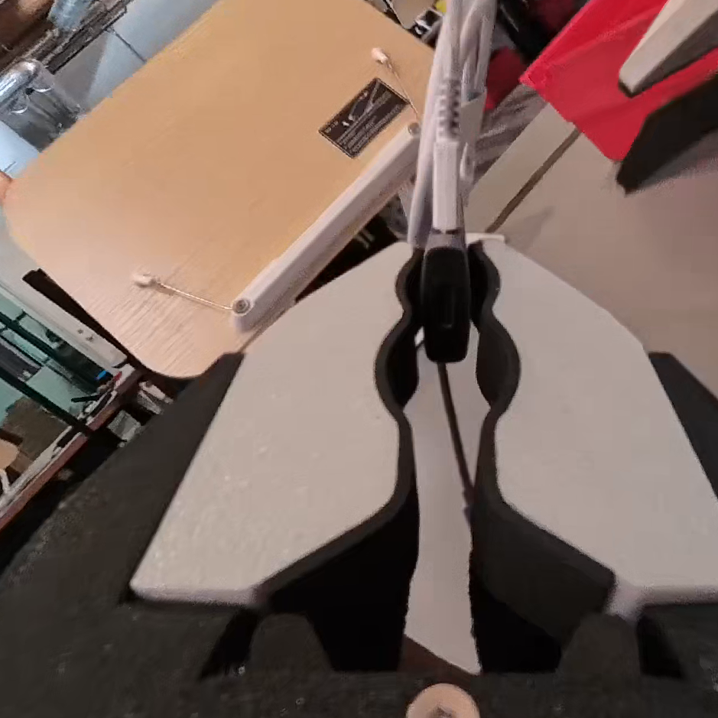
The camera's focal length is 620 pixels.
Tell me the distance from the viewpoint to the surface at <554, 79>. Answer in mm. 420 millimeters
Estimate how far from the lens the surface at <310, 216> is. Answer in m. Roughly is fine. 0.48 meters
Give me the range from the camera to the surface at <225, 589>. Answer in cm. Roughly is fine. 7 centimeters
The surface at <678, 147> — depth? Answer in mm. 149 millimeters
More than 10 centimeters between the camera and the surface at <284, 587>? No
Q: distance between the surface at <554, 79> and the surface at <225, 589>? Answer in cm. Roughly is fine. 45 centimeters
